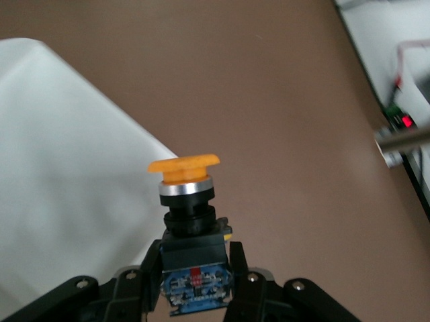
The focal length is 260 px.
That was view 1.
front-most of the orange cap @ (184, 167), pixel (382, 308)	the orange cap @ (184, 167)
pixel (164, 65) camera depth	0.527 m
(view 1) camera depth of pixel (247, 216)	0.507 m
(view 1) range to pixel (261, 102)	0.537 m
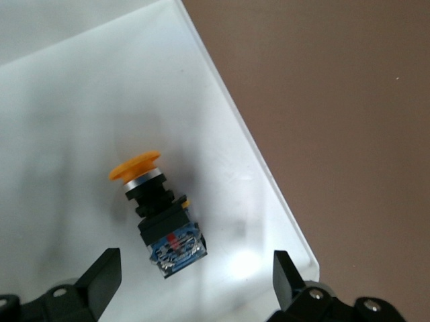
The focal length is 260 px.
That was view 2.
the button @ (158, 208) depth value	0.177 m
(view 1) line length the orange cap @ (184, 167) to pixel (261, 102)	0.438 m
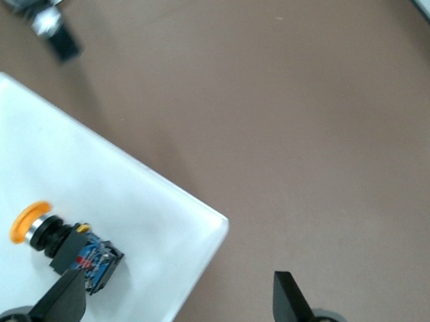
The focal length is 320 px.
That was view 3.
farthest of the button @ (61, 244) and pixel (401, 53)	pixel (401, 53)
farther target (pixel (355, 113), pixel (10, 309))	pixel (355, 113)
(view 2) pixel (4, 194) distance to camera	0.194 m
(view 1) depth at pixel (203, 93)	0.528 m
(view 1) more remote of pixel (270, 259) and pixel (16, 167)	pixel (270, 259)
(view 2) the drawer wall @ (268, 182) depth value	0.207 m
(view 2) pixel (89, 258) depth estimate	0.195 m
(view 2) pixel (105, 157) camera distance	0.201 m
